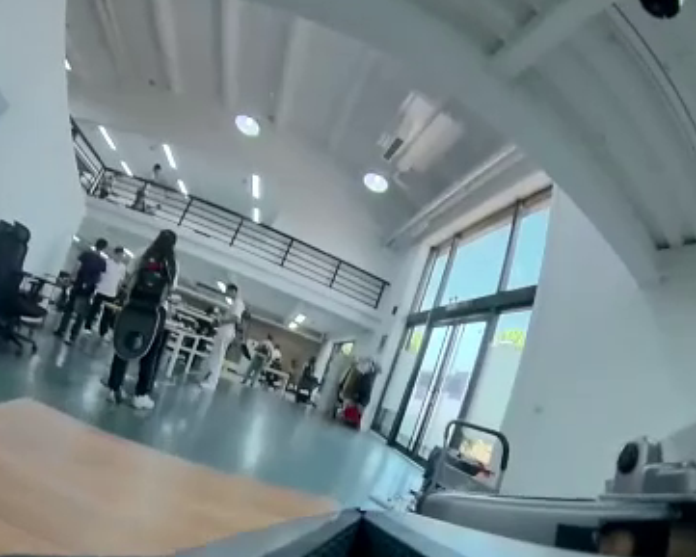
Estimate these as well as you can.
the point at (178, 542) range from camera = 341 mm
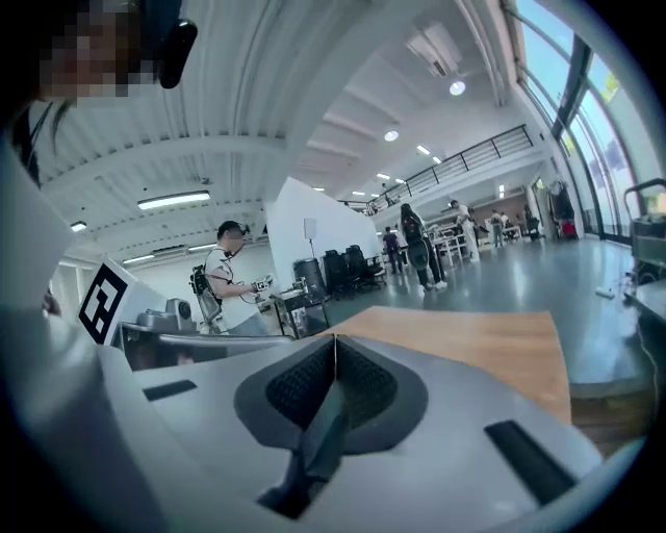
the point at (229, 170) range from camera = 2036 mm
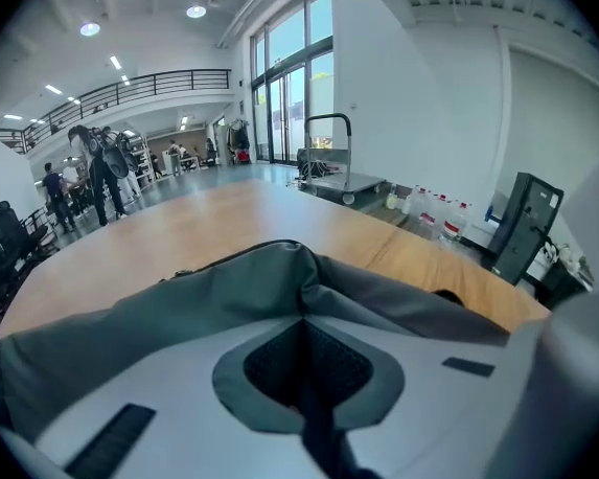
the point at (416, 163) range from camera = 1688 mm
